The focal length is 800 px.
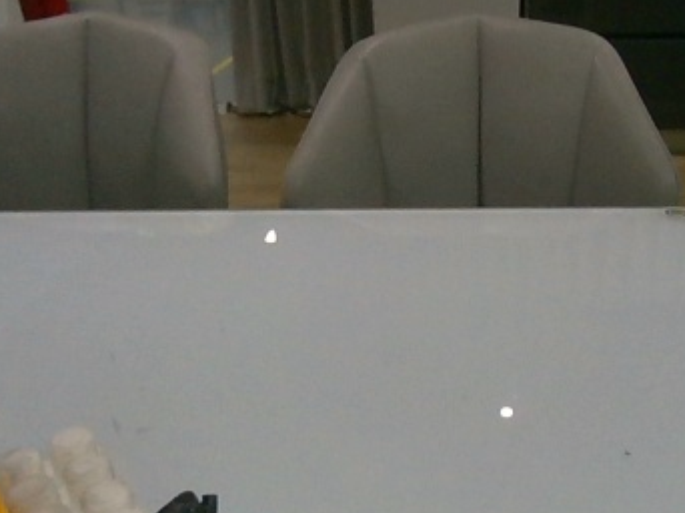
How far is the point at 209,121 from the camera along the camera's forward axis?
104.0 cm

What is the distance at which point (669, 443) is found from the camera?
0.502 metres

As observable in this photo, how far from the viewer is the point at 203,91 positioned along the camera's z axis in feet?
3.458

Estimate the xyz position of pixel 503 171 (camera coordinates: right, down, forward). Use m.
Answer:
(0.202, -0.106, 0.992)

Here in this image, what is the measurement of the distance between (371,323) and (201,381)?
0.150 m

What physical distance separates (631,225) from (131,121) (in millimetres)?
643

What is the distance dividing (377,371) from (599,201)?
46.5 cm

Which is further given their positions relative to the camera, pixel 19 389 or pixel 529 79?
pixel 529 79

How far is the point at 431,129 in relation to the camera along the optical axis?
1.004m

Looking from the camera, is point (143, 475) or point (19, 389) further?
point (19, 389)

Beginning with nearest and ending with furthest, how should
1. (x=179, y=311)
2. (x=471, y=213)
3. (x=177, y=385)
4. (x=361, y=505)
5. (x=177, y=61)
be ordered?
(x=361, y=505) < (x=177, y=385) < (x=179, y=311) < (x=471, y=213) < (x=177, y=61)

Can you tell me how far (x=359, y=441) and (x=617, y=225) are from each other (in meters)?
0.434

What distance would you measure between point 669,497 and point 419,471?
15.6 centimetres

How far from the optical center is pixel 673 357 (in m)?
0.594

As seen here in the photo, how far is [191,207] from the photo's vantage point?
1018 millimetres

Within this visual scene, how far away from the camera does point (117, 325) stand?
70.8 cm

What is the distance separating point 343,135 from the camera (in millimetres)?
983

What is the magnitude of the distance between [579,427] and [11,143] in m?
0.895

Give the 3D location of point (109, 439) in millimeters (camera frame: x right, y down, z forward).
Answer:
(-158, 126, 558)

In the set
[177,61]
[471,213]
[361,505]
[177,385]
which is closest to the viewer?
[361,505]

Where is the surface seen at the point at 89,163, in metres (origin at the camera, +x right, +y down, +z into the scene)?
(-0.333, -0.121, 1.119)

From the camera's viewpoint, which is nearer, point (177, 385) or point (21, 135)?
point (177, 385)

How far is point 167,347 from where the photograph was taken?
666 millimetres
